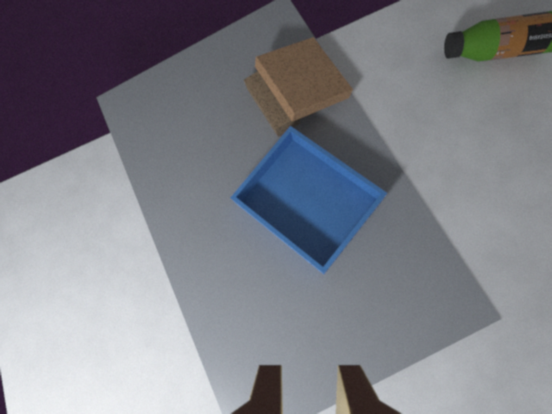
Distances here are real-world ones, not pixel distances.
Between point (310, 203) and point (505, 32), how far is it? Approx. 302 mm.
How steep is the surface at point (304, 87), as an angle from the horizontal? Approx. 18°.
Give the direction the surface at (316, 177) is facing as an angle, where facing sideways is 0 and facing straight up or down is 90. Approx. 90°.
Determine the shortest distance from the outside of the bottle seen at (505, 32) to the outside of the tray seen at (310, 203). Approx. 192 mm.
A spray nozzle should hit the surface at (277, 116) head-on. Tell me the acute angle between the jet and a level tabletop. Approx. 90°.
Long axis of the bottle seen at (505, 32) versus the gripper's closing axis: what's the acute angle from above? Approx. 3°.
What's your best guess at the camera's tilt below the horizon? Approx. 74°.
